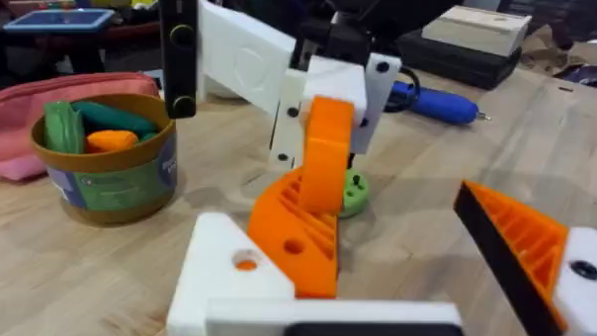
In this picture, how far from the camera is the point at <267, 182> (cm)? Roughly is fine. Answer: approx. 46 cm
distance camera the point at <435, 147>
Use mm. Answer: approx. 553 mm
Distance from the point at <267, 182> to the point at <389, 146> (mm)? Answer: approx. 205 mm
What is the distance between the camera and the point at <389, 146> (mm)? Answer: approx. 549 mm
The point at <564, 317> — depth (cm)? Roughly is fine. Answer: approx. 10 cm
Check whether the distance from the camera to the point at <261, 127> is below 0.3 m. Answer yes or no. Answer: no
